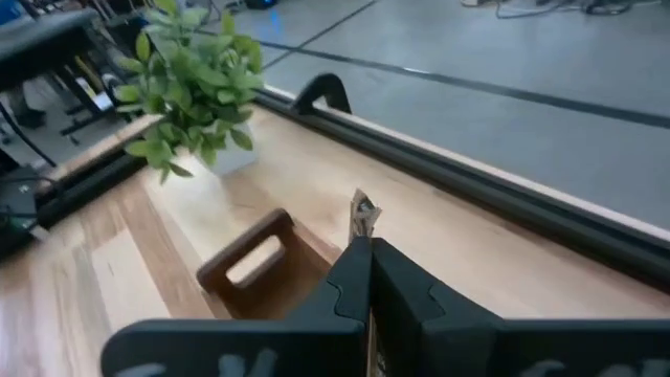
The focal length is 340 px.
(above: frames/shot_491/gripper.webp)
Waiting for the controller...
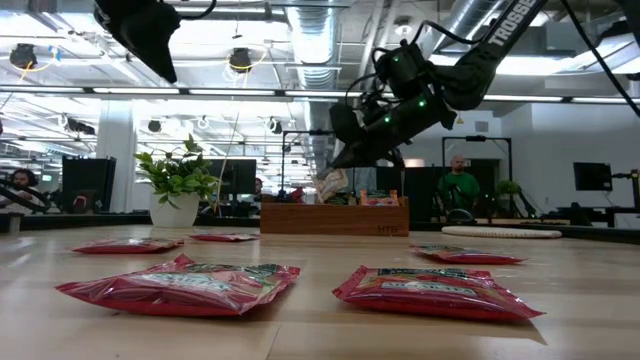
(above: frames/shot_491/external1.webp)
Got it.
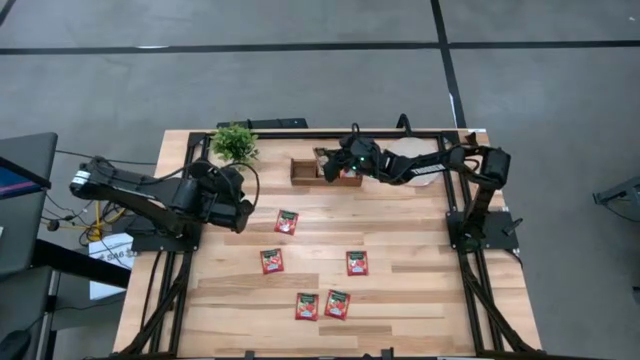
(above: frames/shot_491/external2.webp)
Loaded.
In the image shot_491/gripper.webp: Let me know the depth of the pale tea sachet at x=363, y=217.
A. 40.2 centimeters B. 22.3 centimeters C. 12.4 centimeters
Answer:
C.
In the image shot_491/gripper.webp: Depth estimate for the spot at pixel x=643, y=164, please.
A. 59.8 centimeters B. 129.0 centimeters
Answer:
B.
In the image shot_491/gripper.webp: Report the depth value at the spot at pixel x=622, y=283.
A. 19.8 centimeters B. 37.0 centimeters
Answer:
A.
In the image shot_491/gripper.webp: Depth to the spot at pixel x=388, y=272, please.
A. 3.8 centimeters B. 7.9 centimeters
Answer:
B.
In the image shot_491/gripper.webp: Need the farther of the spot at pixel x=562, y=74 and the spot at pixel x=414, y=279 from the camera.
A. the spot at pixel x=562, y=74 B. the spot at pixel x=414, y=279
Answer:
A.
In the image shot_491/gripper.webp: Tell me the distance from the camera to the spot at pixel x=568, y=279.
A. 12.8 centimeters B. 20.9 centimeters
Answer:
B.
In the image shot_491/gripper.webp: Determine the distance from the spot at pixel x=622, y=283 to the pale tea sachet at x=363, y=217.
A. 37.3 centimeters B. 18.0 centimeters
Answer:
B.
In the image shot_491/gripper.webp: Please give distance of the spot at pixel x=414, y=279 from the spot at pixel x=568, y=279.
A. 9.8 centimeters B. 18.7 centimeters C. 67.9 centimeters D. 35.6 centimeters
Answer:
B.
